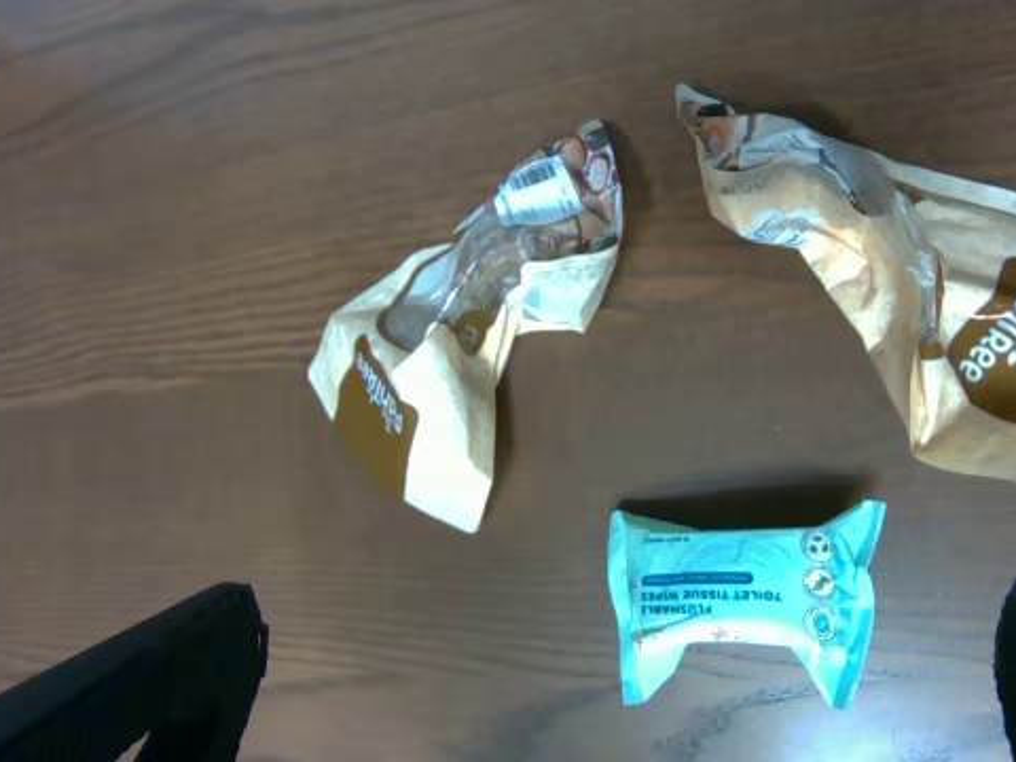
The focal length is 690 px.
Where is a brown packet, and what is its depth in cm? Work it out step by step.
Location: (415, 348)
Opposite edges: (376, 473), (557, 140)
Size in pixels = sqrt((557 - 376)^2 + (473 - 140)^2) = 379 px
Physical size: about 19.9 cm
Distance = focal length * physical size / size in pixels = 690 * 19.9 / 379 = 36.2 cm
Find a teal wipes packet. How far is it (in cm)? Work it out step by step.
Location: (758, 585)
Opposite edges: (614, 604), (873, 604)
Size in pixels = 873 - 614 = 259 px
Physical size: about 11.2 cm
Distance = focal length * physical size / size in pixels = 690 * 11.2 / 259 = 29.8 cm
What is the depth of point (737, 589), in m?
0.286
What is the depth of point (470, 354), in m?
0.348
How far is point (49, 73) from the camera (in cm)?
52.1
